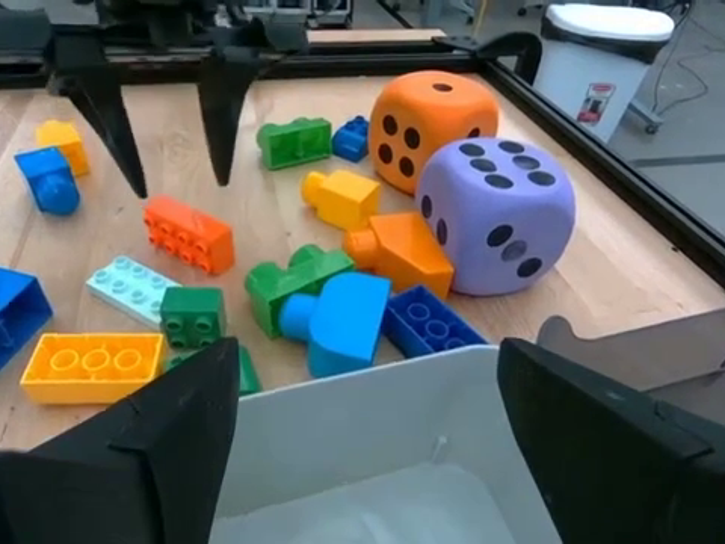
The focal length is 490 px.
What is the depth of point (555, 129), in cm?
50.8
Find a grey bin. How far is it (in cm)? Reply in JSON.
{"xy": [369, 455], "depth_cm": 21.8}
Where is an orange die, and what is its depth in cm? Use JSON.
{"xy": [437, 127], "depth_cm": 36.4}
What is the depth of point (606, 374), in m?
0.25
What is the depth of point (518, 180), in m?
0.29
